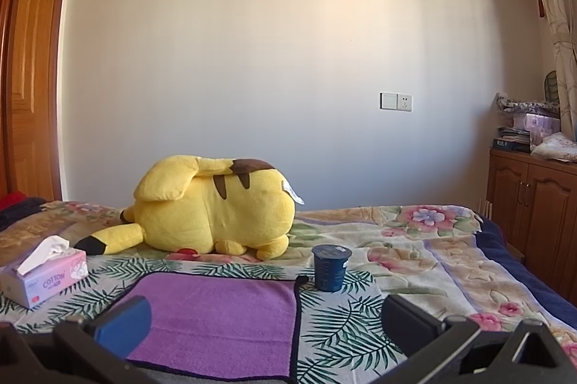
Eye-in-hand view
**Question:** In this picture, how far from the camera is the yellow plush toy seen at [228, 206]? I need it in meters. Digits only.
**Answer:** 0.770

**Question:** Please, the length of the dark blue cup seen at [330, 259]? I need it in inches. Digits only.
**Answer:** 3.2

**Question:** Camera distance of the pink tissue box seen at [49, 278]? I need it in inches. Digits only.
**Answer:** 19.2

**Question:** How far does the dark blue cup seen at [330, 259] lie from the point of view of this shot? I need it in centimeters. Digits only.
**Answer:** 55.7

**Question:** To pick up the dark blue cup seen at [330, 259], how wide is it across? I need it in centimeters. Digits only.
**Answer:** 5.2

